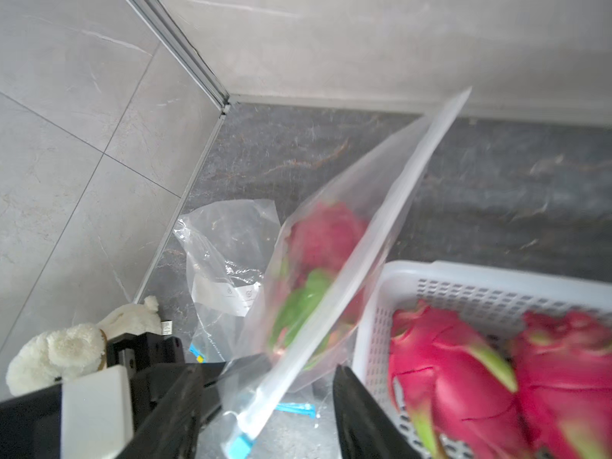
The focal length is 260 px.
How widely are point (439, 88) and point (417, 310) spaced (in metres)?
0.324

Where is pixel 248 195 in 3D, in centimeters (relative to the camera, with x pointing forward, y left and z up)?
(53.6, 12.6, 6.7)

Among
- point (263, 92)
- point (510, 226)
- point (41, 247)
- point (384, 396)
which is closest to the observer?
point (384, 396)

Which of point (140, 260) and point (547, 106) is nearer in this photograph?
point (547, 106)

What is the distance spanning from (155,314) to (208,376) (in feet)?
1.370

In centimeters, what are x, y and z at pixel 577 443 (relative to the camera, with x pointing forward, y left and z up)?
(21.1, -18.9, -14.1)

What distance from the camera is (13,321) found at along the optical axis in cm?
42.5

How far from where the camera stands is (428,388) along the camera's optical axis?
0.826 feet

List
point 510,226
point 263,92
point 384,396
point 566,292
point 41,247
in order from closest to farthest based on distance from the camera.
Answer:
point 566,292 < point 384,396 < point 510,226 < point 41,247 < point 263,92

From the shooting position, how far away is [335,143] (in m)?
0.494

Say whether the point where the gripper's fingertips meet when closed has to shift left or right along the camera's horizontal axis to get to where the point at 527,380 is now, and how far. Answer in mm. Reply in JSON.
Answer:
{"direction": "right", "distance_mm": 191}

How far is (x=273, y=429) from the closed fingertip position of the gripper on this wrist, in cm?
37.7

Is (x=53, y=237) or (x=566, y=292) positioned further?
(x=53, y=237)

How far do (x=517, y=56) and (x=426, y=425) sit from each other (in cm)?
40.1

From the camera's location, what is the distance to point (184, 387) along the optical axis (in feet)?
0.245

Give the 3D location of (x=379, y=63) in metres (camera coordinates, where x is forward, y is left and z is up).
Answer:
(0.423, -0.111, 0.244)

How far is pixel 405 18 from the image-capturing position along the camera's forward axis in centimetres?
35.0

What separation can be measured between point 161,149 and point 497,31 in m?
0.635

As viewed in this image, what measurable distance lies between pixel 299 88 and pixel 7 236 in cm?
61.3

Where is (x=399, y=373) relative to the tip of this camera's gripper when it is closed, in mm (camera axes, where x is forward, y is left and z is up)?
(188, -107, -88)

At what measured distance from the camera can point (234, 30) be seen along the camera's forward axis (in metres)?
0.471

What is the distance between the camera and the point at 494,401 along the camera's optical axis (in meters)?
0.237

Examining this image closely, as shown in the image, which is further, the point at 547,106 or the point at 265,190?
the point at 265,190

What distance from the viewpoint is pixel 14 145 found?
1.216 feet

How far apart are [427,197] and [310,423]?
0.352 metres

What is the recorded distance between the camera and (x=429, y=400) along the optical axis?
24.7 centimetres

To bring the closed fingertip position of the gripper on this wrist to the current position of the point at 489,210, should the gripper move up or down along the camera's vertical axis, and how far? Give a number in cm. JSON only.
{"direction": "up", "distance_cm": 7.4}
